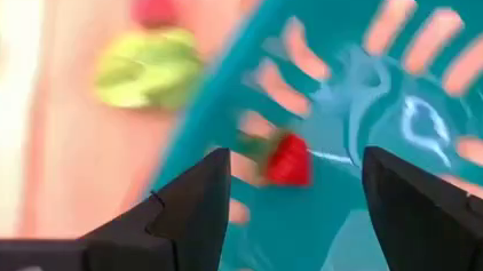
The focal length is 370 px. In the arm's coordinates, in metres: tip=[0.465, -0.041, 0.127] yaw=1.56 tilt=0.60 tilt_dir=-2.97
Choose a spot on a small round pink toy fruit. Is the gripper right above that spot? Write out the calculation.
Small round pink toy fruit: pixel (156, 13)
Where the gripper would land: (301, 175)
Offset right in the picture ≈ -0.091 m
Offset up in the picture ≈ 0.104 m
Picture right, in the arm's axes = (cos(yaw), sin(yaw)) = (cos(1.56), sin(1.56)) = (0.011, 1.000)
Picture up, in the arm's axes = (-sin(yaw), cos(yaw)) = (-1.000, 0.011)
Move = offset right × picture right + offset up × picture up = -0.091 × (0.011, 1.000) + 0.104 × (-1.000, 0.011) = (-0.105, -0.090) m
Target = tip + move = (0.465, -0.041) + (-0.105, -0.090) = (0.360, -0.131) m
Length of the move = √((-0.105)² + (-0.090)²) = 0.138 m
Lined up (within 0.02 m)? 0.138 ≥ 0.02, so no
